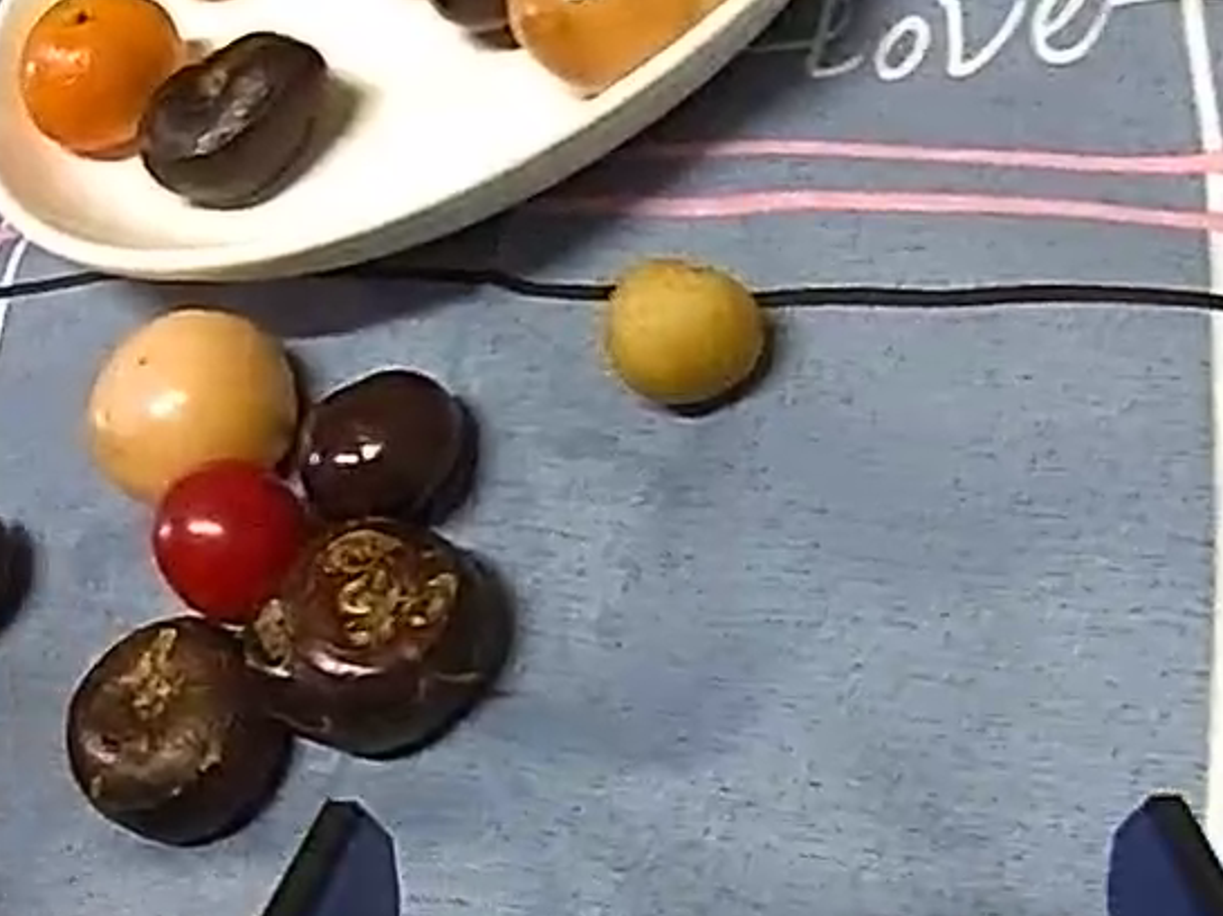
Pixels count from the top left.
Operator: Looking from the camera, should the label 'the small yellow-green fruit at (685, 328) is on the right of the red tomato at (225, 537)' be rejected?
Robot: no
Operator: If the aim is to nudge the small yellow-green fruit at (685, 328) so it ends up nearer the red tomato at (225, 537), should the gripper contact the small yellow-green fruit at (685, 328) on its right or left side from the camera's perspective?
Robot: right
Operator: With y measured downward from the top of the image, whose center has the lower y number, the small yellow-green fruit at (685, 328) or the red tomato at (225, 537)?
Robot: the small yellow-green fruit
